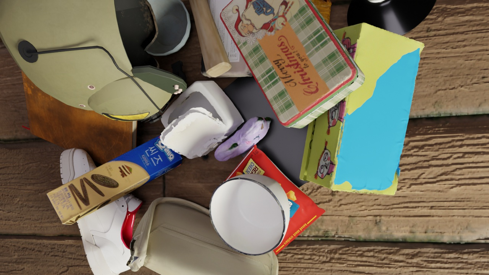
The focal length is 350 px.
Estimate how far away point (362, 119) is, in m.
0.454
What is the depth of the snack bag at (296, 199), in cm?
56.0
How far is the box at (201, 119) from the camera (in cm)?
54.5
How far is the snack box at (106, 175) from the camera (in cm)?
57.2
